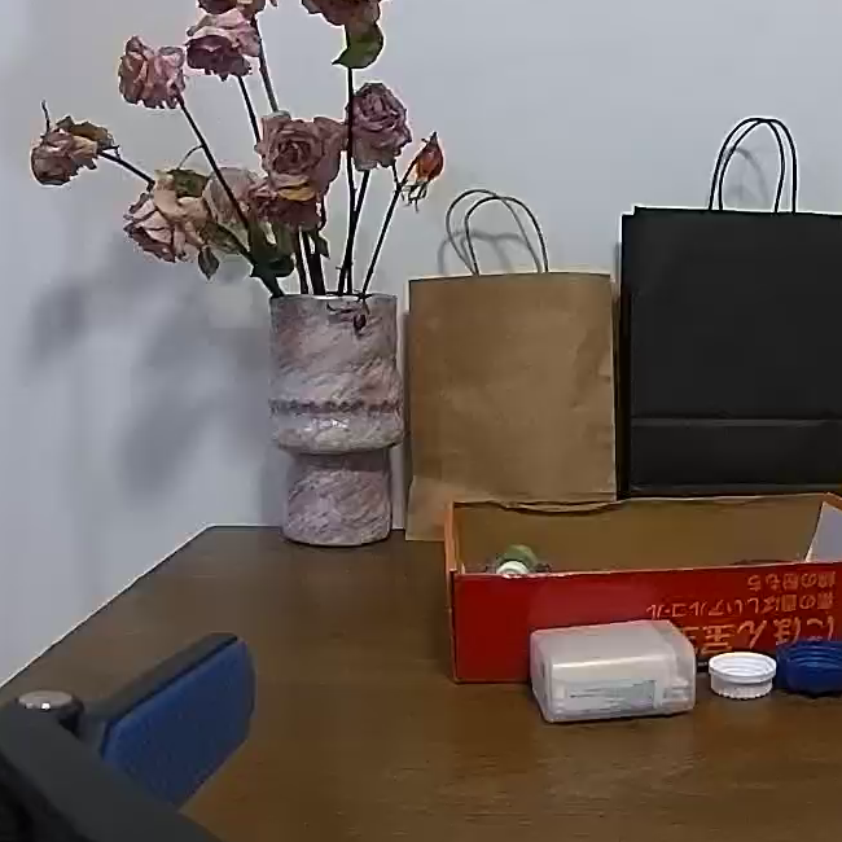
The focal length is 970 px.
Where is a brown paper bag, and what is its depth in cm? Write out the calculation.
Location: (507, 364)
Edges: (408, 406), (614, 403)
Size in pixels = √((614 − 408)² + (406 − 403)²) = 206 px
True size ≈ 20.6 cm
Depth = focal length × true size ÷ size in pixels = 970 × 20.6 ÷ 206 = 97.0 cm
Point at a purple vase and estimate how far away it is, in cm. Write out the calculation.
Location: (334, 347)
Edges: (272, 421), (400, 421)
Size in pixels = 400 − 272 = 128 px
True size ≈ 12.2 cm
Depth = focal length × true size ÷ size in pixels = 970 × 12.2 ÷ 128 = 92.5 cm
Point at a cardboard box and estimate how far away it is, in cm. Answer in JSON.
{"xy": [723, 575], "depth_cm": 57.7}
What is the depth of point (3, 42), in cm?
94.3
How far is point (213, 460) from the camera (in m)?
1.001
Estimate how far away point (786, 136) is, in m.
0.996
